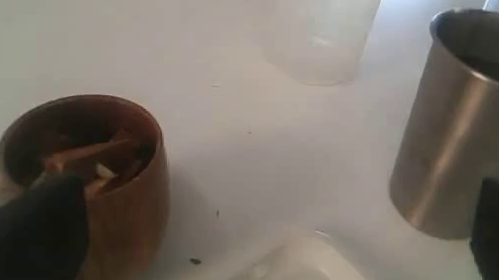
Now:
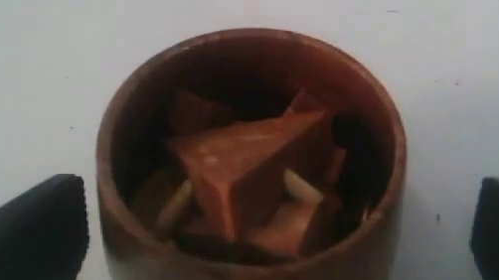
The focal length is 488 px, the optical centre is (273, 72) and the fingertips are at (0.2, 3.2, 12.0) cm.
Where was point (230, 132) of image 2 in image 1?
[72, 148]
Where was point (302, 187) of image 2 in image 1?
[105, 171]
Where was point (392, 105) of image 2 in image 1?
[159, 130]
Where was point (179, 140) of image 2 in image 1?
[42, 153]
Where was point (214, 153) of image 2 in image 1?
[59, 153]
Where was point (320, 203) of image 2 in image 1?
[113, 177]
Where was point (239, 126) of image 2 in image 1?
[79, 147]
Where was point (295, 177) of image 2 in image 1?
[102, 166]
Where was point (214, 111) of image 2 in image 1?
[66, 141]
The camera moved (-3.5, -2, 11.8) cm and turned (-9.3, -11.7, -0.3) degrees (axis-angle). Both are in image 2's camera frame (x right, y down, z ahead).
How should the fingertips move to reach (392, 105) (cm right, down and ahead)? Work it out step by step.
In image 1: (159, 130)
Lens distortion: small
Corrected for the turn = (159, 130) rotated by (9.3, 11.7, 0.3) degrees = (261, 49)
Shift in x = 261 - 392 = -131 px
Pixels from centre = 261 - 273 = -12 px
Depth = (focal length * move right - pixels from centre * move ahead) / shift = (488 * (-3.5) - (-12) * 11.8) / (-131) = (-1708 - (-141.6)) / (-131) = -1566.4 / (-131) = 12.0 cm
Right of the camera = (x - centre x) * depth / focal length = (392 - 273) * 12.0 / 488 = 2.9 cm
Down from the camera = (y - centre y) * depth / focal length = (105 - 72) * 12.0 / 488 = 0.8 cm
Offset = (right, down, depth) - fingertips = (2.9, 0.8, 12.0) - (0.2, 3.2, 12.0) = (2.7, -2.4, 0.0) cm
Between the fingers? no
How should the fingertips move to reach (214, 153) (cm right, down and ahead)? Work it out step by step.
In image 1: (59, 153)
Lens distortion: small
Corrected for the turn = (59, 153) rotated by (9.3, 11.7, 0.3) degrees = (171, 69)
Shift in y = 69 - 153 = -84 px
Pixels from centre = 69 - 72 = -3 px
Depth = (focal length * move down - pixels from centre * move ahead) / shift = (488 * (-2) - (-3) * 11.8) / (-84) = (-976 - (-35.4)) / (-84) = -940.6 / (-84) = 11.2 cm
Right of the camera = (x - centre x) * depth / focal length = (214 - 273) * 11.2 / 488 = -1.4 cm
Down from the camera = (y - centre y) * depth / focal length = (153 - 72) * 11.2 / 488 = 1.9 cm
Offset = (right, down, depth) - fingertips = (-1.4, 1.9, 11.2) - (0.2, 3.2, 12.0) = (-1.6, -1.3, -0.8) cm
Between the fingers? maybe
